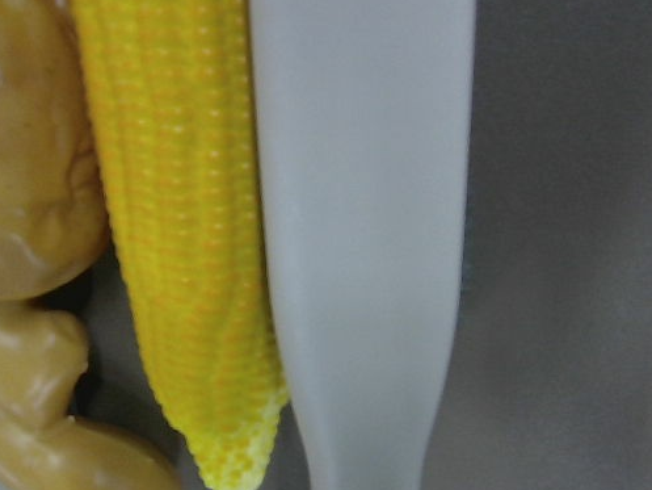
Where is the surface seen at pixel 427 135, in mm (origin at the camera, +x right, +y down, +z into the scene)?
(16, -18, 99)

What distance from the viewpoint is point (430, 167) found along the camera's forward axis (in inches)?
3.95

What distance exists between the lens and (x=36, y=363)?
169mm

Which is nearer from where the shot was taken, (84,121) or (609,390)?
(84,121)

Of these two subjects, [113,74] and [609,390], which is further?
[609,390]

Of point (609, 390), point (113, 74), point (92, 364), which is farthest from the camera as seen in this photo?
point (92, 364)

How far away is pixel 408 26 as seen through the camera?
93mm

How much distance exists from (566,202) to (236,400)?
9.6 centimetres

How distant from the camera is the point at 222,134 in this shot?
114 mm

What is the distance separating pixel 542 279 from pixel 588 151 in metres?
0.04

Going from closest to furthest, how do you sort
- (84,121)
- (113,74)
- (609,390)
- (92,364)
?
1. (113,74)
2. (84,121)
3. (609,390)
4. (92,364)

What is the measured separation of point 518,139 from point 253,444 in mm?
101

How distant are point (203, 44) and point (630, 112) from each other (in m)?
0.10

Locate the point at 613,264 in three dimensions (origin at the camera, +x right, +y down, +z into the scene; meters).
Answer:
(0.075, 0.005, 0.160)

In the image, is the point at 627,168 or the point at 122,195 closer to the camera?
the point at 122,195

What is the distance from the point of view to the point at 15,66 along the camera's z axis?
12.8 centimetres

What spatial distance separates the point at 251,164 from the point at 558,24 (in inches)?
3.35

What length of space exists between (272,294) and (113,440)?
10.3cm

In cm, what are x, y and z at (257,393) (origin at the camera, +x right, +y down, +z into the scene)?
(-1.5, 3.3, 13.7)

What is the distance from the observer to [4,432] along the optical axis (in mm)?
176

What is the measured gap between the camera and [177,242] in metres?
0.12

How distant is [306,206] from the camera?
10.2cm

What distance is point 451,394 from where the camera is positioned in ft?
0.59
